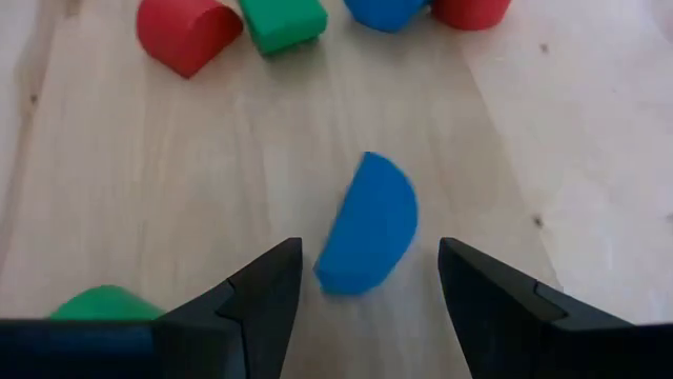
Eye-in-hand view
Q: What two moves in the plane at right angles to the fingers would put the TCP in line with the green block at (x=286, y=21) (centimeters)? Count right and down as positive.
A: [-3.2, -7.2]
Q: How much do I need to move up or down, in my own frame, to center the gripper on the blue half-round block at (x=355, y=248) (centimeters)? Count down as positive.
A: -0.3
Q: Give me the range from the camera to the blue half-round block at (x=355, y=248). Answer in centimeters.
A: 10.3
